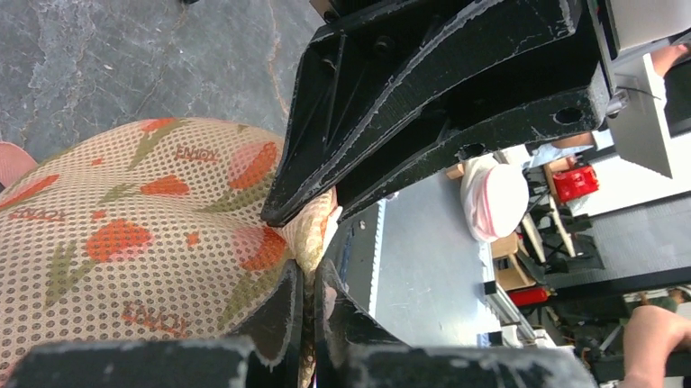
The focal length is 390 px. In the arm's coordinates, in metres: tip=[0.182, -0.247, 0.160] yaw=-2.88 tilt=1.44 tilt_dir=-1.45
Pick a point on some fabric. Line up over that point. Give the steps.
Fabric: at (122, 249)
Where the gripper would land: (134, 328)
Error right in the picture ≈ -0.056 m
Error up in the picture ≈ 0.001 m
Picture right, in the arm's axes = (cos(yaw), sin(yaw)) = (cos(-2.88), sin(-2.88)) = (-0.966, -0.259)
Picture up, in the arm's axes = (-sin(yaw), cos(yaw)) = (0.259, -0.966)
Move = error right × picture right + error up × picture up = -0.056 × (-0.966, -0.259) + 0.001 × (0.259, -0.966) = (0.054, 0.014) m
Goal = tip + move = (0.182, -0.247) + (0.054, 0.014) = (0.236, -0.233) m
Distance to move = √(0.054² + 0.014²) = 0.056 m
Already lined up (within 0.02 m)? 0.056 ≥ 0.02, so no
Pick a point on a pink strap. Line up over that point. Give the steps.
Pink strap: at (2, 157)
Where the gripper would land: (134, 328)
Error right in the picture ≈ -0.095 m
Error up in the picture ≈ 0.076 m
Picture right, in the arm's axes = (cos(yaw), sin(yaw)) = (cos(-2.88), sin(-2.88)) = (-0.966, -0.259)
Picture up, in the arm's axes = (-sin(yaw), cos(yaw)) = (0.259, -0.966)
Move = error right × picture right + error up × picture up = -0.095 × (-0.966, -0.259) + 0.076 × (0.259, -0.966) = (0.111, -0.049) m
Goal = tip + move = (0.182, -0.247) + (0.111, -0.049) = (0.293, -0.296) m
Distance to move = √(0.111² + (-0.049)²) = 0.121 m
Already lined up (within 0.02 m)? 0.121 ≥ 0.02, so no
